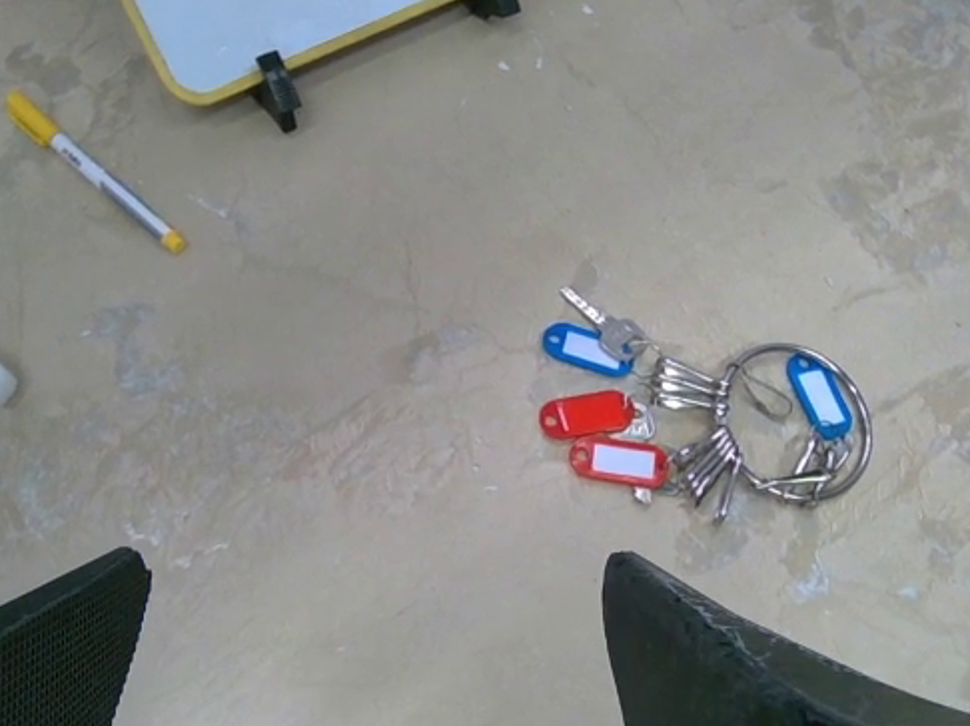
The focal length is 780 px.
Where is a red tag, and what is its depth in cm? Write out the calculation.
Location: (591, 413)
Edges: (542, 422), (632, 407)
Apparent size = √((632 - 542)² + (422 - 407)²) = 91 px
Real size ≈ 4.7 cm
Depth = focal length × real size / apparent size = 780 × 4.7 / 91 = 40.3 cm
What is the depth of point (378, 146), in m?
0.446
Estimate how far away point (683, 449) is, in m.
0.387
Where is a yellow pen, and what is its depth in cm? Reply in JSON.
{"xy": [28, 116], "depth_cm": 43.5}
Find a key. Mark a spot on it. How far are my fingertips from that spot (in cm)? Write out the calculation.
Where the fingertips would meet: pixel (373, 572), depth ≈ 14.8 cm
Key: pixel (617, 334), depth ≈ 40.9 cm
Ahead = object depth - fingertip depth = 40.9 - 14.8 = 26.1 cm
Right of the fingertips ≈ 11.4 cm
Down from the fingertips ≈ -8.2 cm
Total distance = √(ahead² + right² + down²) = √(26.1² + 11.4² + (-8.2)²) = 29.6 cm
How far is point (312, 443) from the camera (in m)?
0.388
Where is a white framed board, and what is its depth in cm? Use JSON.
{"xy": [210, 14], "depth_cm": 41.2}
